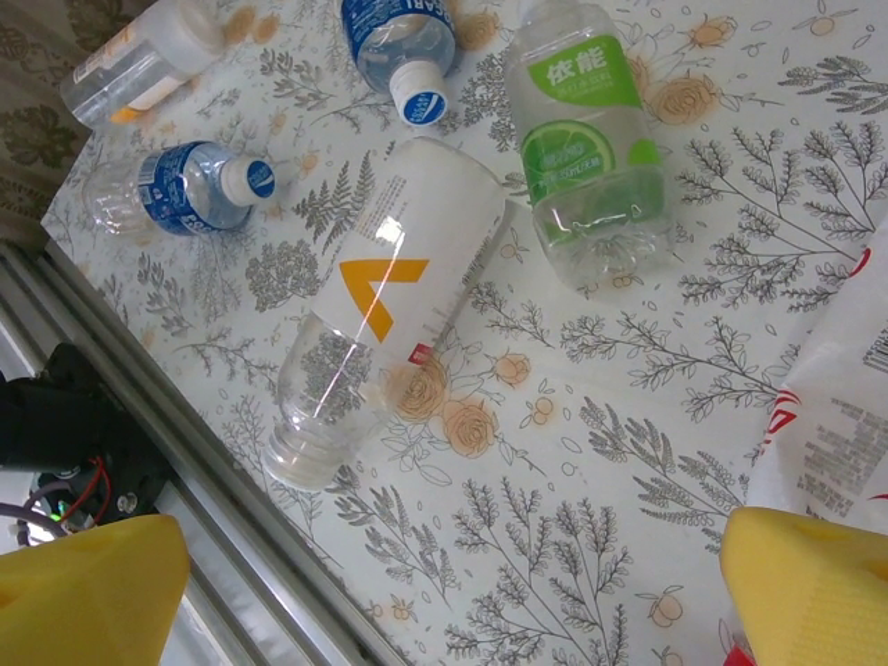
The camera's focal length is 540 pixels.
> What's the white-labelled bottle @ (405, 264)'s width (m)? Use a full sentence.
From the image, the width of the white-labelled bottle @ (405, 264) is estimated at 0.062 meters.
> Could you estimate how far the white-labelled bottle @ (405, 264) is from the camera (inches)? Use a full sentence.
Measured from the camera, the white-labelled bottle @ (405, 264) is 9.9 inches away.
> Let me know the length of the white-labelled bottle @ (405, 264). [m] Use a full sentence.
Taking its longest dimension, the white-labelled bottle @ (405, 264) measures about 0.185 meters.
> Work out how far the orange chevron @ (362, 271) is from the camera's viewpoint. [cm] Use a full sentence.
The orange chevron @ (362, 271) is at a depth of 25.4 centimeters.
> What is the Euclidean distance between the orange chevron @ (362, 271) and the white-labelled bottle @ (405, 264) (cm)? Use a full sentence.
The distance of the orange chevron @ (362, 271) from the white-labelled bottle @ (405, 264) is about 2.1 centimeters.
